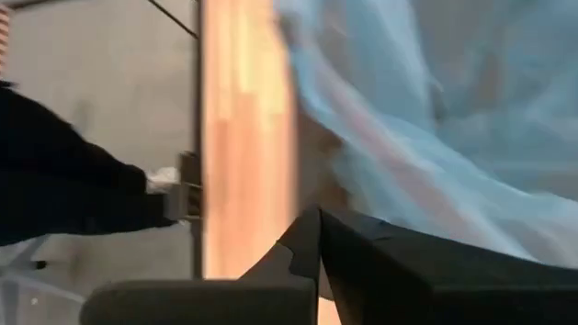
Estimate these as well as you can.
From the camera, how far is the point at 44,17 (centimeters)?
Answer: The depth is 164.7 cm.
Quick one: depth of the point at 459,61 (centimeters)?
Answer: 32.2 cm.
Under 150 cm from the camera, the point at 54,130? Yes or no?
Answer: Yes.
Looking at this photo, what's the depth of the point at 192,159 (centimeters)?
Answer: 41.7 cm or so.
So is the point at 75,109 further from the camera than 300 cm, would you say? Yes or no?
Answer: No.
